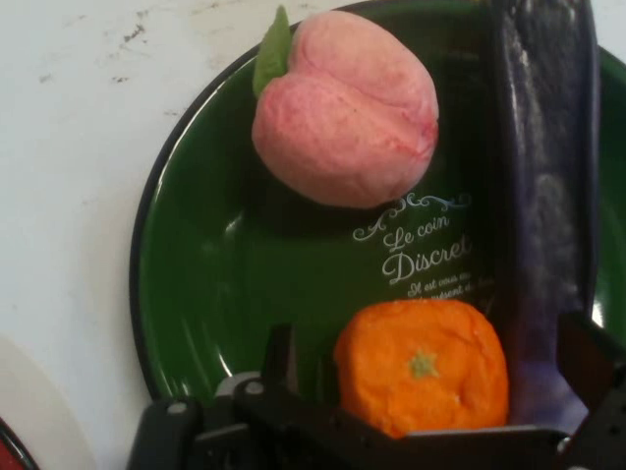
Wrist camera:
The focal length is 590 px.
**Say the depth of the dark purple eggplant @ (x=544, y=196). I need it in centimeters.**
~20.8 centimeters

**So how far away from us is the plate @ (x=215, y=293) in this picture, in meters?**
~0.244 meters

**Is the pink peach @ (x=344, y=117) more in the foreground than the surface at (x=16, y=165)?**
Yes

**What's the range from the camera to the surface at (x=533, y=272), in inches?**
~8.2 inches

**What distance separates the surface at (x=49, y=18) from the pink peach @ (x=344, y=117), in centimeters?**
~18.0 centimeters

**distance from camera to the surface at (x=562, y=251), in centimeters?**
~20.6 centimeters

